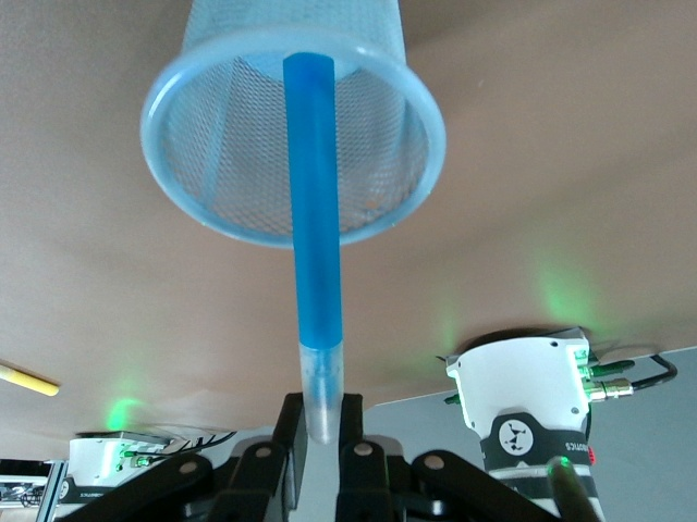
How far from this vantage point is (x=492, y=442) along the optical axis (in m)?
0.48

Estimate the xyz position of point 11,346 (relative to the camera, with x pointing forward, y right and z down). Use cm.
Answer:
(51.5, -41.9, 10.3)

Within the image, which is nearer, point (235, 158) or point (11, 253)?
point (235, 158)

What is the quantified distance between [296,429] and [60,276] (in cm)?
34.3

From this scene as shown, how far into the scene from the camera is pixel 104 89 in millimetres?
212

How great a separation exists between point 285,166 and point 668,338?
23.66 inches

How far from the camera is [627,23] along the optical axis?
0.619ft

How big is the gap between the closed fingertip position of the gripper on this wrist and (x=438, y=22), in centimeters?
17.6

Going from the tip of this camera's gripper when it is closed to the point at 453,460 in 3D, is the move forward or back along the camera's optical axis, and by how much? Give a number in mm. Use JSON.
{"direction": "back", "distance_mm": 54}

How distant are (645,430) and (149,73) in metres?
0.82

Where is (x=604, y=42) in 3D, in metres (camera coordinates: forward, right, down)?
(0.197, 0.120, -0.104)

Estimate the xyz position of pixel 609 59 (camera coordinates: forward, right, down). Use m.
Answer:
(0.204, 0.126, -0.100)

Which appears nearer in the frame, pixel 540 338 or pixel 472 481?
pixel 472 481

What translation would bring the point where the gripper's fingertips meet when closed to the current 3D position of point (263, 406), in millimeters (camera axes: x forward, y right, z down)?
(671, -164, 226)

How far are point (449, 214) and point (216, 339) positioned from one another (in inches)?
13.43

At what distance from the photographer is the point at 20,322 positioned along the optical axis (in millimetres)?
455

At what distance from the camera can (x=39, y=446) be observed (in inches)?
48.04

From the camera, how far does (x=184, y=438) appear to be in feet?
3.85

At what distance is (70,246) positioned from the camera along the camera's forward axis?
1.089ft

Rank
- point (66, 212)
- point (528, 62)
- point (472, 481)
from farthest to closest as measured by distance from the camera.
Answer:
point (66, 212) > point (528, 62) > point (472, 481)

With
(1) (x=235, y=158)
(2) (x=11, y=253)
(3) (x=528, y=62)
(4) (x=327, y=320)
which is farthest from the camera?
(2) (x=11, y=253)

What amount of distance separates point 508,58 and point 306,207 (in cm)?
14.6

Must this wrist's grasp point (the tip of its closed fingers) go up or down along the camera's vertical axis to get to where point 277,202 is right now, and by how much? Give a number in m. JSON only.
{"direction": "up", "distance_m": 0.084}

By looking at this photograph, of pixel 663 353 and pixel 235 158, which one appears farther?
pixel 663 353

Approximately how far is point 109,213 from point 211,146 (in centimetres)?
18.8

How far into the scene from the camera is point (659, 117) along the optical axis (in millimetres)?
236

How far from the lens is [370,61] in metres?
0.10
